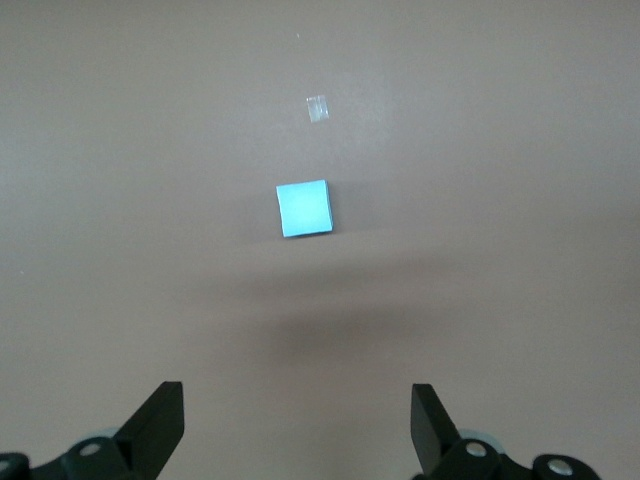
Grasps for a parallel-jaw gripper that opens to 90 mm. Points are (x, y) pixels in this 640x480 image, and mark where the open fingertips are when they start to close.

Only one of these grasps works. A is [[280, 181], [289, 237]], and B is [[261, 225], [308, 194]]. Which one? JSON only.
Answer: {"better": "A", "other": "finger_hits_object"}

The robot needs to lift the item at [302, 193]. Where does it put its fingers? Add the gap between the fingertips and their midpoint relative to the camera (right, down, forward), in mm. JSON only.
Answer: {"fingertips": [[274, 211], [339, 202]], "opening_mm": 81, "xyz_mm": [-20, -47, 486]}

